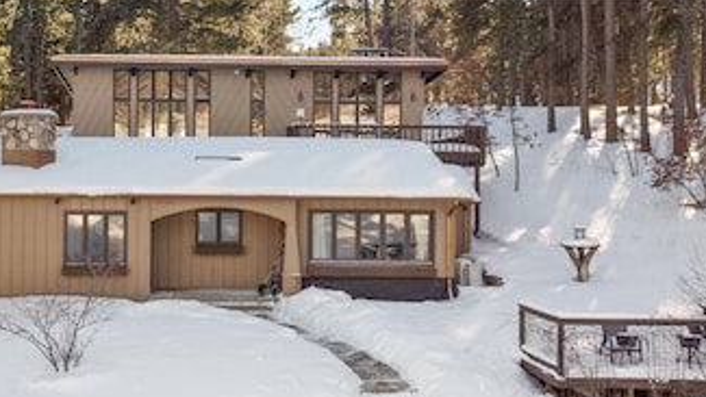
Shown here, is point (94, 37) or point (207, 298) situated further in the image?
point (94, 37)

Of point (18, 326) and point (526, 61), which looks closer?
point (18, 326)

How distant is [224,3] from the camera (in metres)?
31.7

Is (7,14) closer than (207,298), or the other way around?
(207,298)

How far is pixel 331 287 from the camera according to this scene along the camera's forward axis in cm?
1797

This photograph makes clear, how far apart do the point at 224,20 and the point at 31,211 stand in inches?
690

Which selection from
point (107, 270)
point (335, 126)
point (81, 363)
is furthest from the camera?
point (335, 126)

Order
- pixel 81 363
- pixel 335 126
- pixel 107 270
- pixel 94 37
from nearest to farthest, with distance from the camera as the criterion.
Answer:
pixel 81 363 < pixel 107 270 < pixel 335 126 < pixel 94 37

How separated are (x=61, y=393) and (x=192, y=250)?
26.7 ft

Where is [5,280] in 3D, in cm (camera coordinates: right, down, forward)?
(-765, 183, 1684)

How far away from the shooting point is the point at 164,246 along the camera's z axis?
18.5 metres

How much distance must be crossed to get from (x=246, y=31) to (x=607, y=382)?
2547 centimetres

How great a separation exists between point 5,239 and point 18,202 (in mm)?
866

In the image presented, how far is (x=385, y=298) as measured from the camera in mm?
17962

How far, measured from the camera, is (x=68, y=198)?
17054 millimetres

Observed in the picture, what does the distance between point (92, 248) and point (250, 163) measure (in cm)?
420

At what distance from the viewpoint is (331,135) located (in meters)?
23.2

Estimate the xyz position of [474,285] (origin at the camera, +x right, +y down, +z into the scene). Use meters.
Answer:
(2.77, 2.04, 19.49)

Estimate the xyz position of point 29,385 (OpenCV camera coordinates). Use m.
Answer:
(-4.57, 2.65, 10.86)

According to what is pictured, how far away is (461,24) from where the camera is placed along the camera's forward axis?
3747 centimetres

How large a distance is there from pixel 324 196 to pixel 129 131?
8.22m

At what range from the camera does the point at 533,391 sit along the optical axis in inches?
495

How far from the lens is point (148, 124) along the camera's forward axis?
23118 mm
